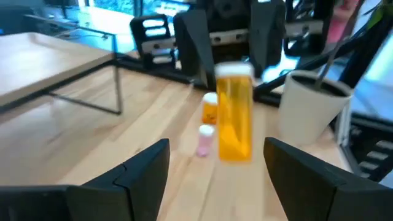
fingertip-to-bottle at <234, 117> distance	1 inch.
